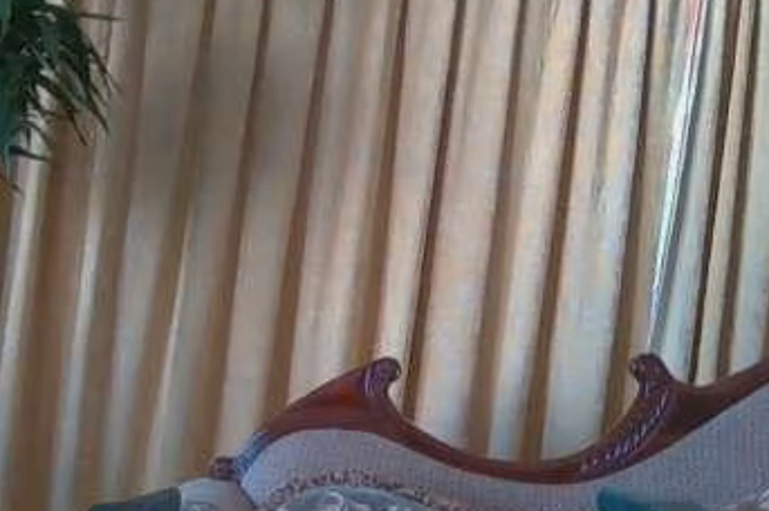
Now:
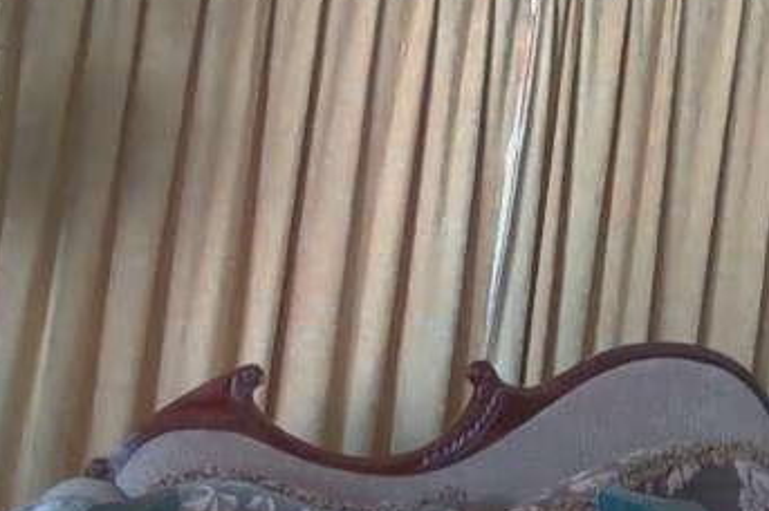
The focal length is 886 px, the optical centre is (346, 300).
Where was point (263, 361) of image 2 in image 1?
[400, 355]
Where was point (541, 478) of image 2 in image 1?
[724, 492]
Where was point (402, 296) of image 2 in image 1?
[554, 282]
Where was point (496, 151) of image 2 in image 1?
[662, 116]
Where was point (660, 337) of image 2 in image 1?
out of view
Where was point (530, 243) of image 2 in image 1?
[702, 219]
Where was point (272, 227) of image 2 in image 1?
[410, 207]
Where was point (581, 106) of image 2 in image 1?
[763, 61]
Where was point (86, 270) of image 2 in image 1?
[214, 256]
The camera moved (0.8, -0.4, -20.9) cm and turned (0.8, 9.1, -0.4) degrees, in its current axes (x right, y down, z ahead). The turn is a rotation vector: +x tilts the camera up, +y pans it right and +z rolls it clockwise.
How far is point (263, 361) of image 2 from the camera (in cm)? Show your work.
Same point in image 1: (400, 355)
Lens distortion: small
Without the rotation = (400, 355) rotated by (-0.8, -9.1, 0.4) degrees = (258, 368)
Disparity in y = 368 - 361 = 7 px, too small to triangulate
Depth by eye ~ 257.0 cm
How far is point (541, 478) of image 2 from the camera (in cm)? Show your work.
Same point in image 1: (724, 492)
Lens distortion: small
Without the rotation = (724, 492) rotated by (-0.8, -9.1, 0.4) degrees = (567, 497)
Disparity in x = 567 - 541 = 26 px
Pixels from centre = 567 - 346 = 221 px
Depth = (focal length * move right - pixels from centre * move ahead) / disparity = (886 * 0.8 - 221 * (-20.9)) / 26 = (708.8 - (-4618.9)) / 26 = 5327.7 / 26 = 204.9 cm
